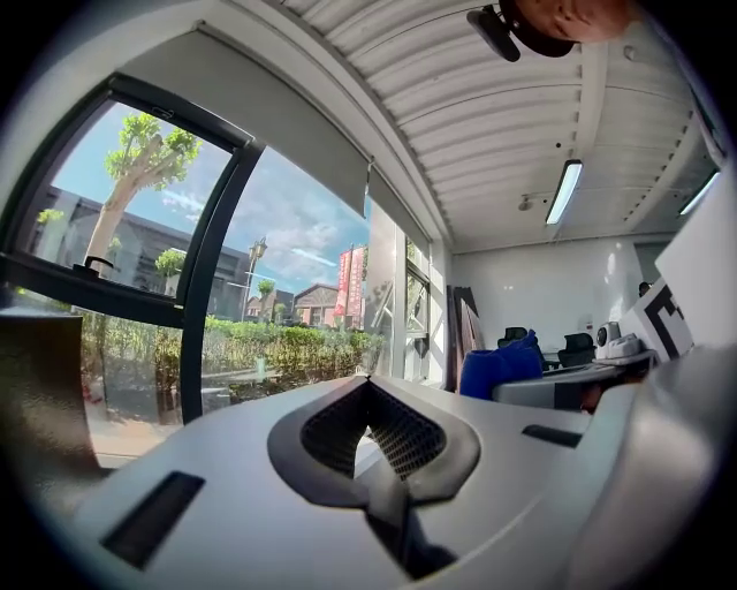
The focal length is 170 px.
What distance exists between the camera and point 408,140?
1.40 metres

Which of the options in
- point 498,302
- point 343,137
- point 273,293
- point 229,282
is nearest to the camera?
point 229,282

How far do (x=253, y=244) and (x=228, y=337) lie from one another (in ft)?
1.49

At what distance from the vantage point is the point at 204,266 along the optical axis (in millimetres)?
508

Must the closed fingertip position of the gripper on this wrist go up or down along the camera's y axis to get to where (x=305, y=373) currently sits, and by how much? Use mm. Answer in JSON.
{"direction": "down", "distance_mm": 453}

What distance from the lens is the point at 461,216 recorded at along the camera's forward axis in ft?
8.04

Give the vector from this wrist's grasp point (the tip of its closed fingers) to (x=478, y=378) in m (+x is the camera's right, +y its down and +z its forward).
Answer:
(0.086, 0.018, 0.012)

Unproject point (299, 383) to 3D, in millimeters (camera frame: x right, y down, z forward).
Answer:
(-397, 553, 962)

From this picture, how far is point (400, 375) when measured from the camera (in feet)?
5.51

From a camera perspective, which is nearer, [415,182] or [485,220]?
[415,182]

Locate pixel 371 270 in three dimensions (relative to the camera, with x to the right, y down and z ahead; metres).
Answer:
(0.058, -0.211, 1.626)

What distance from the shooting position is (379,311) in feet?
5.66

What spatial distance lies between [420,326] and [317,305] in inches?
71.53

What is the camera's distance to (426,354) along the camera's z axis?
240.6 centimetres

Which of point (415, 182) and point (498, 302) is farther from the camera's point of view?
point (498, 302)

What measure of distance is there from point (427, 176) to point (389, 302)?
1.60 m

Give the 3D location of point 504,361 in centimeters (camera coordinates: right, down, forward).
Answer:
(11.9, 5.8, 12.0)

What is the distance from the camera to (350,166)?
1.16 metres

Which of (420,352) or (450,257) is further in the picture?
(450,257)

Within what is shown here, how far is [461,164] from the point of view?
5.110ft

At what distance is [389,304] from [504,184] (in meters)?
2.15

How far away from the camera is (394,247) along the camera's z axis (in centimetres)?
200.5

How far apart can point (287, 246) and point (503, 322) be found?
3433mm

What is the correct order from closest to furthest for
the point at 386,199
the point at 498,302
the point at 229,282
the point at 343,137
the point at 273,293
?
the point at 229,282, the point at 273,293, the point at 343,137, the point at 386,199, the point at 498,302

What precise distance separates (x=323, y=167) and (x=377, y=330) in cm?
141.6

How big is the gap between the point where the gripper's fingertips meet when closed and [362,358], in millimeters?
1450

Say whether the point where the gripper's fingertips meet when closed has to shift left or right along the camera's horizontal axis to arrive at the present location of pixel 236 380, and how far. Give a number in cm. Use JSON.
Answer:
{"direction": "left", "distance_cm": 60.9}
